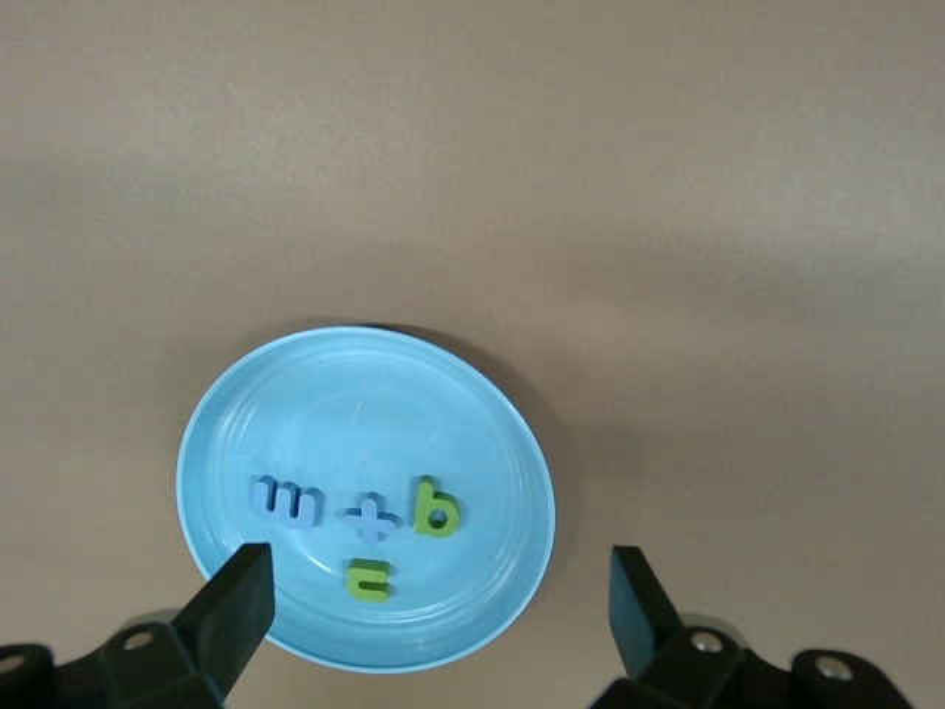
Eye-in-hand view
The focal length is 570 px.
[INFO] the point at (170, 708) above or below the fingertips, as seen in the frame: Below.
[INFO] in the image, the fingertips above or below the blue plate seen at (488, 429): Below.
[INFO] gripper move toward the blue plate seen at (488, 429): Right by 2 cm / up by 1 cm / forward by 14 cm.
